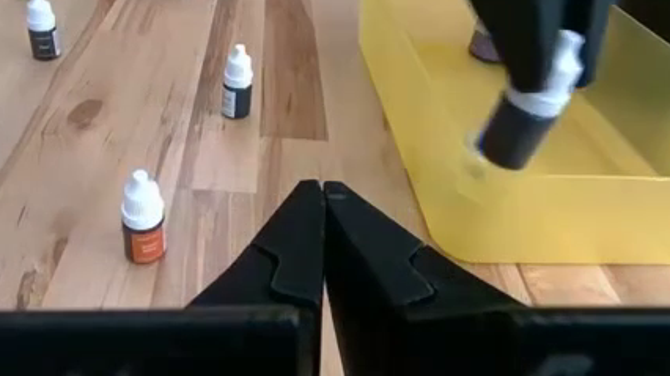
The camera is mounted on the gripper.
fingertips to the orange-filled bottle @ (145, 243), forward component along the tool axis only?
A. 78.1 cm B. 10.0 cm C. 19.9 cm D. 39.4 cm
B
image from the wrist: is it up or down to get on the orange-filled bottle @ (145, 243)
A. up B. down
B
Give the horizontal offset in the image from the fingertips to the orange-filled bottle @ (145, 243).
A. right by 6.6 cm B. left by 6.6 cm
B
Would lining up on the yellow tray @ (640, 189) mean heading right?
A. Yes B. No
A
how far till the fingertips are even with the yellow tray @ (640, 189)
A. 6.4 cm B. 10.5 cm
B
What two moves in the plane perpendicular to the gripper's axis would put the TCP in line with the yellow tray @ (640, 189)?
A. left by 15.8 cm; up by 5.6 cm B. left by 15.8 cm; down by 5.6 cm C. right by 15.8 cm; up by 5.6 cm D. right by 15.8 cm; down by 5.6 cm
D
